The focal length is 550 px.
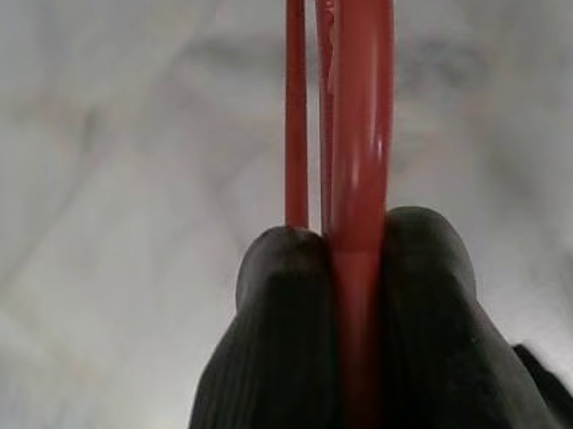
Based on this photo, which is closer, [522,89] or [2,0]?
[522,89]

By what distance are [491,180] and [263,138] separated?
0.889ft

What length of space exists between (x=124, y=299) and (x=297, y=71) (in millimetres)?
589

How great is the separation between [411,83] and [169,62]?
12.39 inches

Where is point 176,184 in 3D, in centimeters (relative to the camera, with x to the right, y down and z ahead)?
(-13.6, -3.7, 68.3)

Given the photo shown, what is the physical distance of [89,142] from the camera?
0.75m

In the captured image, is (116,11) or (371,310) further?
(116,11)

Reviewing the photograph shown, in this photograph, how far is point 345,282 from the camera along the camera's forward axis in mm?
74

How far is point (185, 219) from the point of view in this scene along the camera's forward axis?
67.7 cm

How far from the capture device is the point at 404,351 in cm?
6.3

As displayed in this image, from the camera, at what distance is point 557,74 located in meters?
0.61

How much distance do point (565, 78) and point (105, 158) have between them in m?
0.57

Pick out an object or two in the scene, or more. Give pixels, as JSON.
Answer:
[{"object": "red hanger", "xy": [358, 56]}]

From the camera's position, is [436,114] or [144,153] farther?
[144,153]

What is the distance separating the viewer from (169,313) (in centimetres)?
68.1

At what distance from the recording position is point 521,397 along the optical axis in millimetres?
59

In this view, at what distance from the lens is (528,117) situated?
615 millimetres

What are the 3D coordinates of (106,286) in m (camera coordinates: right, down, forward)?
(-0.227, 0.091, 0.699)
